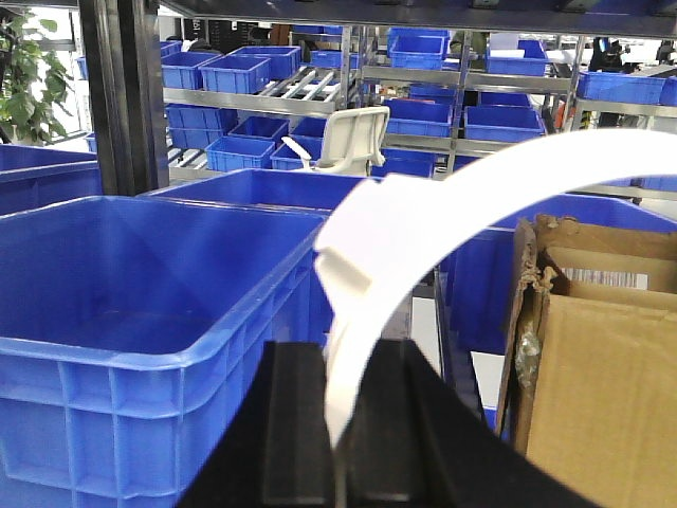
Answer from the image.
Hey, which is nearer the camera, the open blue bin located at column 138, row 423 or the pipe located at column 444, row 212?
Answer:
Should be the pipe.
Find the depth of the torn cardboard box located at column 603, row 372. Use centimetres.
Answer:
Estimated at 33 cm.
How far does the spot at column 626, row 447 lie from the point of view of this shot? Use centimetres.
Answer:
The depth is 33 cm.
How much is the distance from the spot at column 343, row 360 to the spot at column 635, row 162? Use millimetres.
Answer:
About 64 mm, straight-line.
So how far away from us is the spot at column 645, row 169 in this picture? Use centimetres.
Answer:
Around 10 cm.
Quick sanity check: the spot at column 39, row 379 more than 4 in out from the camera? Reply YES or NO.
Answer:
YES
